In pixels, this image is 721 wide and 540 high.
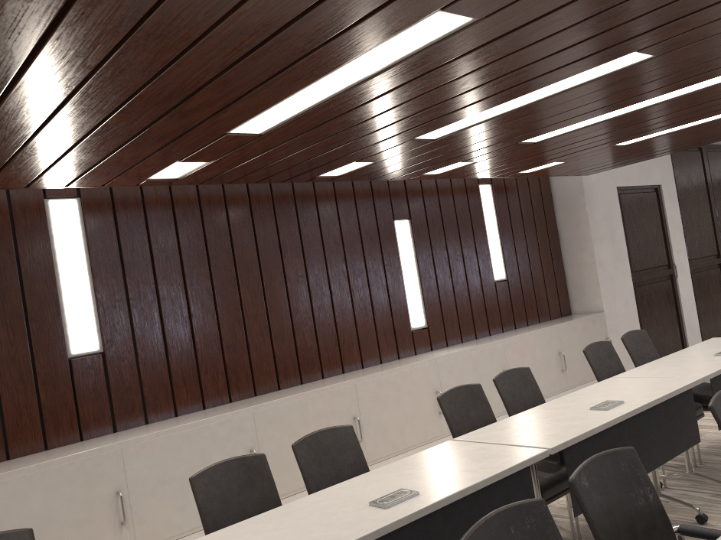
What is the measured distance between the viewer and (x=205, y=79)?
257cm

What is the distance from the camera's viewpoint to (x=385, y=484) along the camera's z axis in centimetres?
276

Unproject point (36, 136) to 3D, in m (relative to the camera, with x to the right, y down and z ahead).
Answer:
(-1.41, -0.58, 2.95)

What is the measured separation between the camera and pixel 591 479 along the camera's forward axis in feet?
6.93

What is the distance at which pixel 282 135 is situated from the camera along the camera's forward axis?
3617mm

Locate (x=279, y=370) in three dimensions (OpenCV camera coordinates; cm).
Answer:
(-65, 80, 542)

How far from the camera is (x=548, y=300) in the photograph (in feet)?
25.6

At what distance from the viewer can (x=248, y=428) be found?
4719mm

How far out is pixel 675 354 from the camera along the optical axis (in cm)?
480

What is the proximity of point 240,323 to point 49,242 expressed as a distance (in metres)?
1.50

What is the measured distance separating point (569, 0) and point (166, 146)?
2.06 metres

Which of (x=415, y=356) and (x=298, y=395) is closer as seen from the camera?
(x=298, y=395)

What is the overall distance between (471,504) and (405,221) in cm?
417

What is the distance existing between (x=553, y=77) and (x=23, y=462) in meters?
3.64

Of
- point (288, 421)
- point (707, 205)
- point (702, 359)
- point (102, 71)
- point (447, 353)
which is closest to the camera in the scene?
point (102, 71)

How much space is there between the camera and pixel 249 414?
4.74 metres

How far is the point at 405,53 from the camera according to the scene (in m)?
2.68

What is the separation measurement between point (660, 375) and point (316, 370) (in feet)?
8.77

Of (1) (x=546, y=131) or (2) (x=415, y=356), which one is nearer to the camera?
(1) (x=546, y=131)

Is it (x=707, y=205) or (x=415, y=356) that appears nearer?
(x=415, y=356)

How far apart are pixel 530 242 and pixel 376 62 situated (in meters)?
5.37

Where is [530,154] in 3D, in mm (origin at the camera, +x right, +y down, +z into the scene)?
(1386, -948, 5564)

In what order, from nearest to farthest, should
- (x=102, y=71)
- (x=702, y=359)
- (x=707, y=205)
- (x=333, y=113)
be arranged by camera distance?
(x=102, y=71) < (x=333, y=113) < (x=702, y=359) < (x=707, y=205)
